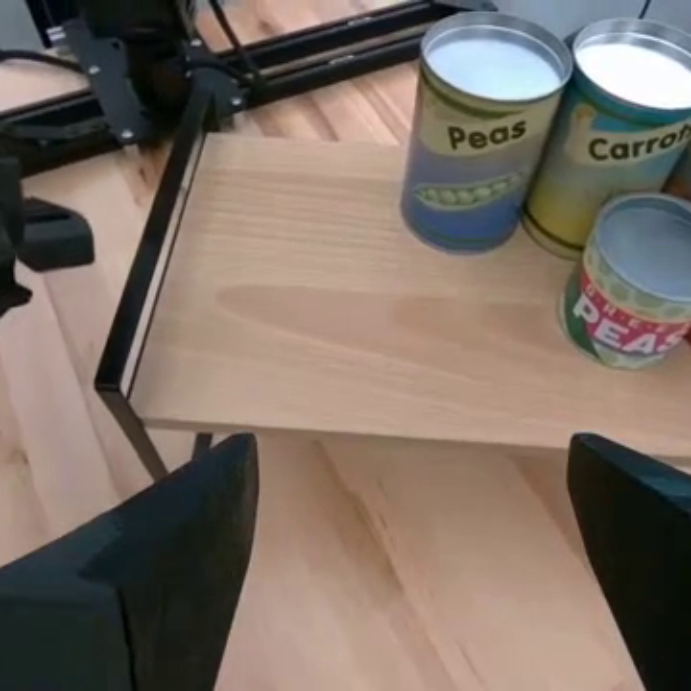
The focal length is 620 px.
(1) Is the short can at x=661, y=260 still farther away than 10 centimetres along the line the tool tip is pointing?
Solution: yes
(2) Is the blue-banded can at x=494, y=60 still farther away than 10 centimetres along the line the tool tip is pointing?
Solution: yes
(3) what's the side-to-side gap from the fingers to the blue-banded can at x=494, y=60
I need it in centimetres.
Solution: right: 4.9
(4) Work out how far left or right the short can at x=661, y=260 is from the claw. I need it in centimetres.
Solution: right: 12.4
